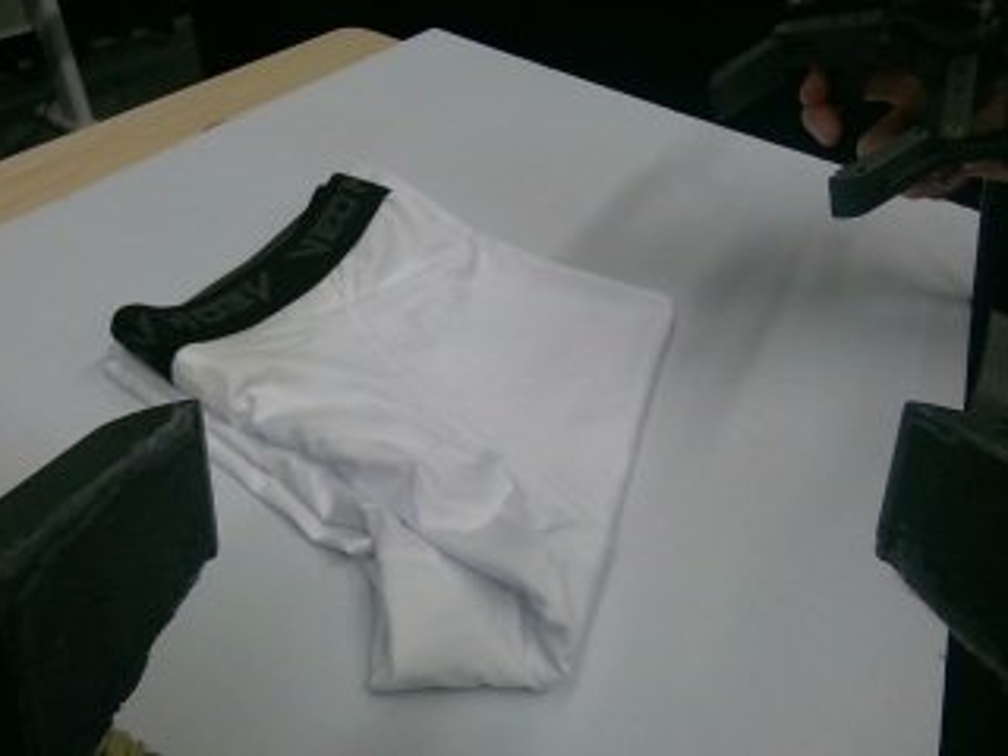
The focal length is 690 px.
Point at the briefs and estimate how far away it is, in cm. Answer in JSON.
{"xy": [448, 411], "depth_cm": 31.0}
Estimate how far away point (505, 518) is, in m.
0.27
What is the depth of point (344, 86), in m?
0.55
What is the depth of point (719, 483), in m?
0.31
